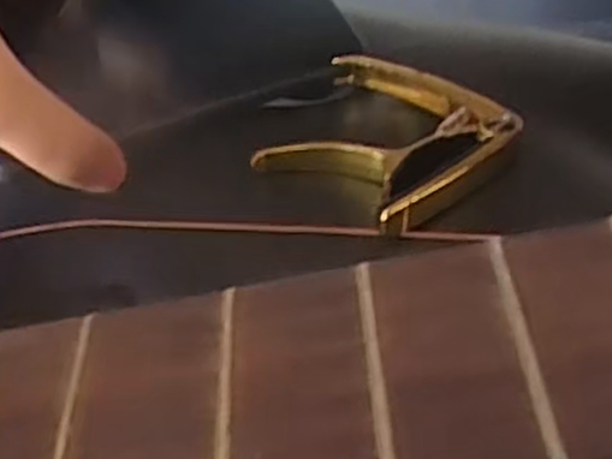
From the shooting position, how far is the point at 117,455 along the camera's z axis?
0.146m

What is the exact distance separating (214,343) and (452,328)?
0.042m

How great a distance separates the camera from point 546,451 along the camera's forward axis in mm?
130

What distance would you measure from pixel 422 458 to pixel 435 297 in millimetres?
33

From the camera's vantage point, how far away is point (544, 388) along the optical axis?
0.138 m

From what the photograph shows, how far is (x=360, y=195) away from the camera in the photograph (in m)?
0.295

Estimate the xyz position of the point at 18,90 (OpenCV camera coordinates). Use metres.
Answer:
(-0.086, -0.042, 0.273)

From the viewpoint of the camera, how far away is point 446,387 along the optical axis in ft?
0.467

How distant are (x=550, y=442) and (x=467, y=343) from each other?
0.023m

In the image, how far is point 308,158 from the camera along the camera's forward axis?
30.4 centimetres

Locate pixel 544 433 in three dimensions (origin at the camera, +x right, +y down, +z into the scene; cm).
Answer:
(3.5, 3.0, 13.2)

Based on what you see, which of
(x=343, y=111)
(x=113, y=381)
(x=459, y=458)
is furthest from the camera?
(x=343, y=111)

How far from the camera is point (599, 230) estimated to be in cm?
16.3

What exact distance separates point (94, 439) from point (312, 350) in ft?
0.127

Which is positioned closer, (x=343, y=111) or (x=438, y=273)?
(x=438, y=273)

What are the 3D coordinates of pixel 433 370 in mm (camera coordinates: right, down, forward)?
(21, 23, 145)

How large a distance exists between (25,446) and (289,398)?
0.044m

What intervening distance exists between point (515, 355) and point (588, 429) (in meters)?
0.018

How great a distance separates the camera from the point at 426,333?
5.97 inches

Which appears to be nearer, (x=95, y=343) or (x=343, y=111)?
(x=95, y=343)

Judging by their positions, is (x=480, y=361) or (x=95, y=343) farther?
(x=95, y=343)

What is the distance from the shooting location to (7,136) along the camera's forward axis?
27.5 cm

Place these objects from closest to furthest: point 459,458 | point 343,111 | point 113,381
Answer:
point 459,458, point 113,381, point 343,111
